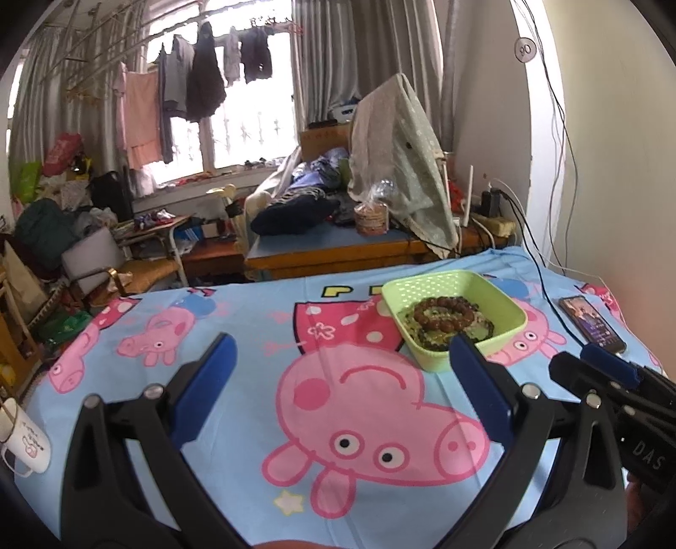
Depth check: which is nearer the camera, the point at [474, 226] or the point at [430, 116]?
point at [474, 226]

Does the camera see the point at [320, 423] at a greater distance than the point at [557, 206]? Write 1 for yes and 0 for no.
0

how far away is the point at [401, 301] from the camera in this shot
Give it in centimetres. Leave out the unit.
39.4

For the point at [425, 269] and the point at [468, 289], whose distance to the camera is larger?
point at [425, 269]

